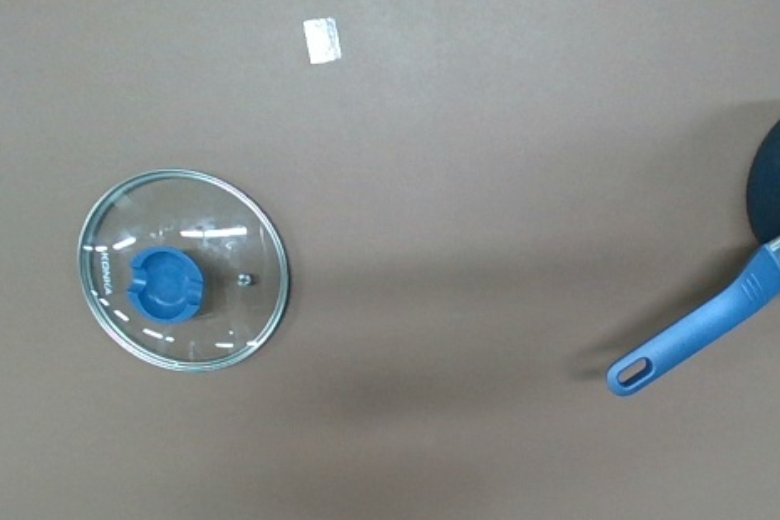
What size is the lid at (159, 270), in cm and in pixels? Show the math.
Actual size ≈ 17.1 cm
Edge pixels: (79, 270), (287, 270)
Size in the image = 287 − 79 = 208 px
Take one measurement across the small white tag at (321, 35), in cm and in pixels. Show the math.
Actual size ≈ 3.1 cm
Edge pixels: (319, 19), (326, 62)
Size in the image = √((326 − 319)² + (62 − 19)²) = 44 px
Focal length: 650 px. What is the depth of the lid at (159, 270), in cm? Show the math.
Distance = focal length × actual size ÷ size in the image = 650 × 17.1 ÷ 208 = 53.4 cm
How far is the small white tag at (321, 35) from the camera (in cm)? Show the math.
Distance = focal length × actual size ÷ size in the image = 650 × 3.1 ÷ 44 = 45.8 cm
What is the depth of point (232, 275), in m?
0.540
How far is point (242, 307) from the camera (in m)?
0.549
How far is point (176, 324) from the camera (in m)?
0.550
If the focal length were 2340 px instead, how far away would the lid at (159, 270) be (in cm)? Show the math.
Distance = focal length × actual size ÷ size in the image = 2340 × 17.1 ÷ 208 = 192.4 cm
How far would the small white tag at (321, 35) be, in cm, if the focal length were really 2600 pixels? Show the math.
Distance = focal length × actual size ÷ size in the image = 2600 × 3.1 ÷ 44 = 183.2 cm
